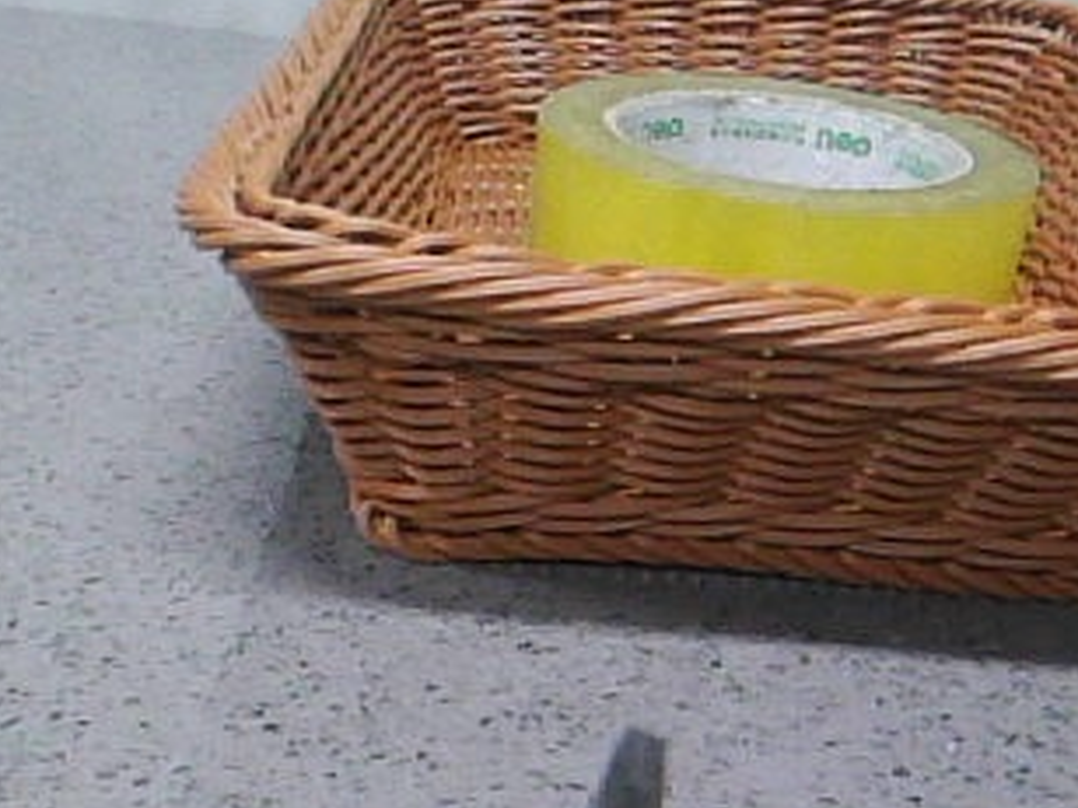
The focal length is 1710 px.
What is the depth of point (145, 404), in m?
0.373
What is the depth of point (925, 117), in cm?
40.7
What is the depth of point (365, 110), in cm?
43.6
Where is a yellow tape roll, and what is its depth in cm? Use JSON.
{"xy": [708, 211], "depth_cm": 33.4}
